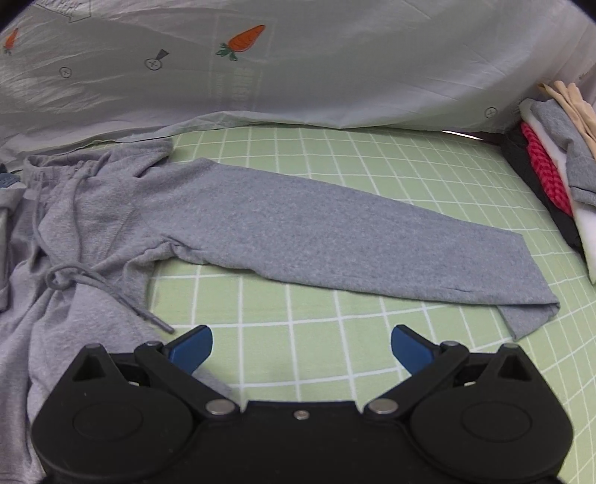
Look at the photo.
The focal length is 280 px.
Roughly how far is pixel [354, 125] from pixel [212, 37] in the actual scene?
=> 25.7cm
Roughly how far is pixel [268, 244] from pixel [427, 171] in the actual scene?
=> 26.5cm
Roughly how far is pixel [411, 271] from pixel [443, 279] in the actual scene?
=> 3.4cm
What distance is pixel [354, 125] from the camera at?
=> 40.5cm
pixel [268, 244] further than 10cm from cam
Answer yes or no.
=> yes
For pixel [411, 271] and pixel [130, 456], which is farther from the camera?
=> pixel [411, 271]
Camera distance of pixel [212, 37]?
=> 27.3cm
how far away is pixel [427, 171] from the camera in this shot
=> 36.2cm
